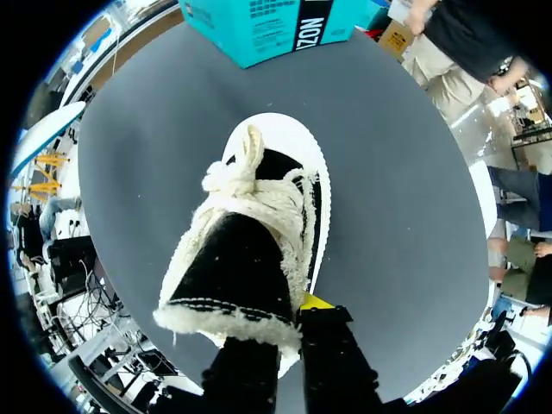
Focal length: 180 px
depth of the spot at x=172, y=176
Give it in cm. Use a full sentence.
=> The image puts the spot at x=172, y=176 at a depth of 20 cm.
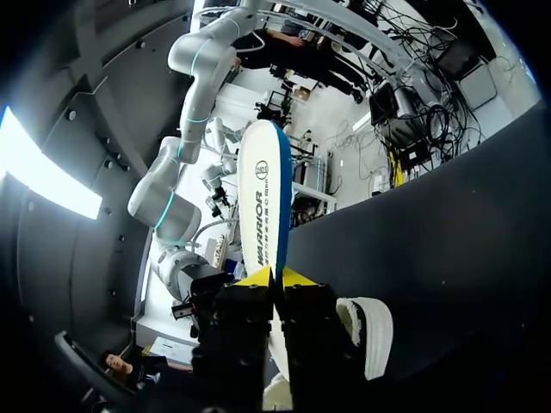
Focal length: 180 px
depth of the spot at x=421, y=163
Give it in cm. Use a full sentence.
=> The image puts the spot at x=421, y=163 at a depth of 72 cm.
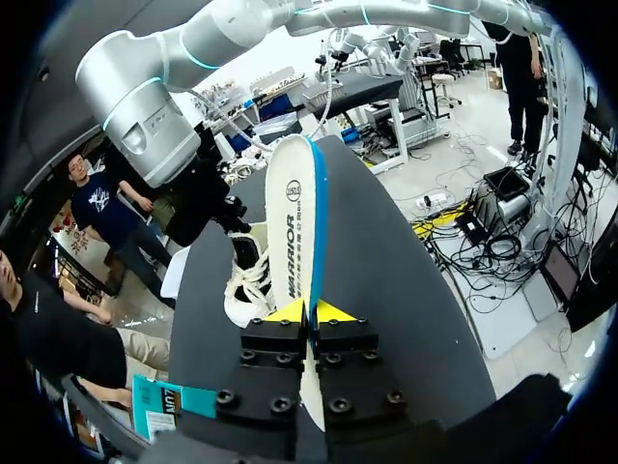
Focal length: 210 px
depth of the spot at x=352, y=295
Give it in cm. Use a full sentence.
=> The image puts the spot at x=352, y=295 at a depth of 33 cm.
